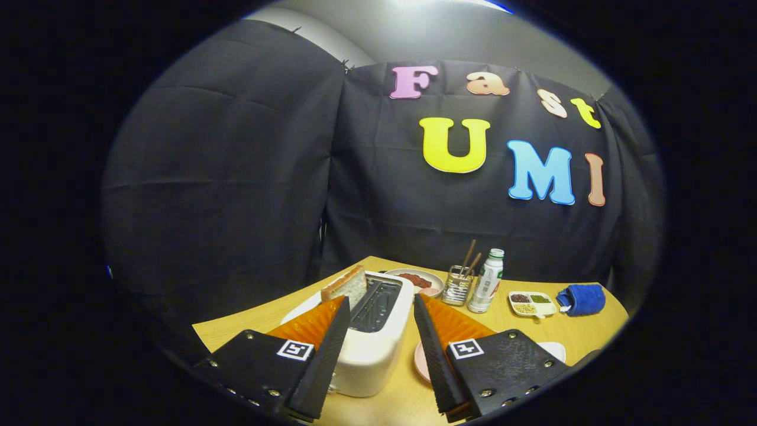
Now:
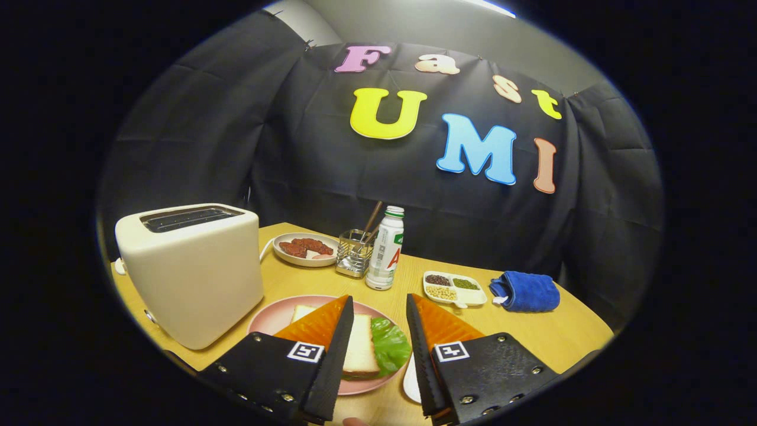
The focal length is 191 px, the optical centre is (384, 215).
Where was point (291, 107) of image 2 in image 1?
[356, 141]
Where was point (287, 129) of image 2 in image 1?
[359, 165]
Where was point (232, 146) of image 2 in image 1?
[304, 185]
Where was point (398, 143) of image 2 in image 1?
[472, 175]
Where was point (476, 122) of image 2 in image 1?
[536, 146]
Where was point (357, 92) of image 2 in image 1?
[422, 123]
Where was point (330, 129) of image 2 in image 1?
[405, 164]
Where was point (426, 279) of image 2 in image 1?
[511, 299]
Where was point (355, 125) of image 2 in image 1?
[430, 160]
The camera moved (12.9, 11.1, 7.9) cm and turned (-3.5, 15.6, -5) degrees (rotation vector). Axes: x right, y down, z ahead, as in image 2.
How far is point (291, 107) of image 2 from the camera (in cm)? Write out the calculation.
In image 1: (356, 141)
Lens distortion: too large to triangulate
Depth by eye ~ 69.8 cm
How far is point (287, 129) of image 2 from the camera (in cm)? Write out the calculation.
In image 1: (359, 165)
Lens distortion: too large to triangulate
Depth by eye ~ 71.4 cm
